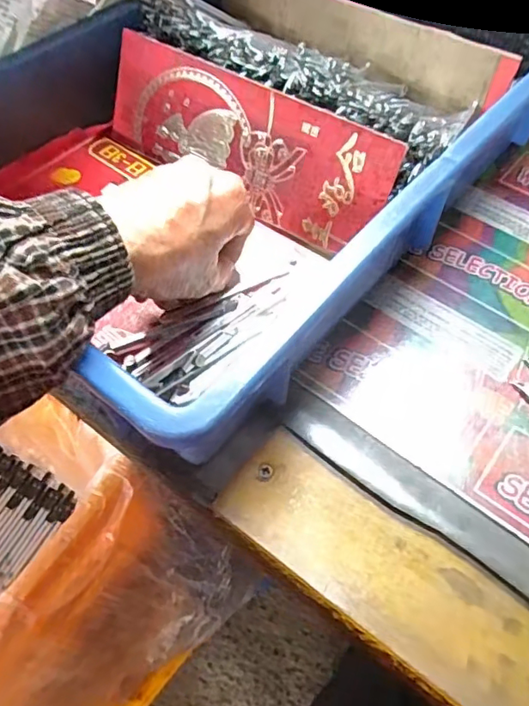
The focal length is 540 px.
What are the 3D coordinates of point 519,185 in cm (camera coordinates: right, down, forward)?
(19.0, -12.4, 40.5)

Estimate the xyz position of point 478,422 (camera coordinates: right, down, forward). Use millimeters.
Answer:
(117, 38, 297)

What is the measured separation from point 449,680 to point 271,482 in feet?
0.374

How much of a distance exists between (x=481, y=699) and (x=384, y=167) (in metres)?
0.268

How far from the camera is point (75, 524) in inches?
15.14

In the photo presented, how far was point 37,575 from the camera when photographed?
0.363 metres

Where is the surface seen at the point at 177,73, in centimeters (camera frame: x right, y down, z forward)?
(-6.0, -19.3, 37.5)

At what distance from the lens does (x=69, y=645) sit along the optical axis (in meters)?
0.468

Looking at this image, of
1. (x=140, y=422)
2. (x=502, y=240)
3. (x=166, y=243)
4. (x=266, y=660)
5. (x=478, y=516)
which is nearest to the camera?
(x=140, y=422)

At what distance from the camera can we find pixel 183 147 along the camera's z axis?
15.32 inches

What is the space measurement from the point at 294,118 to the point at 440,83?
0.122 metres

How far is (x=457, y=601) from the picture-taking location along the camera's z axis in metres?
0.245

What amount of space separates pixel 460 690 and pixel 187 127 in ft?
1.193

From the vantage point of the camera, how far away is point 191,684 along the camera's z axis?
2.543ft

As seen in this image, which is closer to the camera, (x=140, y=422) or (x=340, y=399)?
(x=140, y=422)

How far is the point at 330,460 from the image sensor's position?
28.0cm

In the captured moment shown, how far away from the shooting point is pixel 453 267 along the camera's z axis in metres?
0.361

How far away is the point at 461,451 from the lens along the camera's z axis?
0.942 feet

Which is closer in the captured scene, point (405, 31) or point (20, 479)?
point (405, 31)

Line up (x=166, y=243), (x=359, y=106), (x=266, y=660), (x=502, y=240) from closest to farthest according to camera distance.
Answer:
(x=166, y=243) < (x=359, y=106) < (x=502, y=240) < (x=266, y=660)

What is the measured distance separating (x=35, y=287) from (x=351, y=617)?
19.2 cm

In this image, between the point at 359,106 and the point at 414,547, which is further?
the point at 359,106

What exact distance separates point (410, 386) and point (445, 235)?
4.95 inches
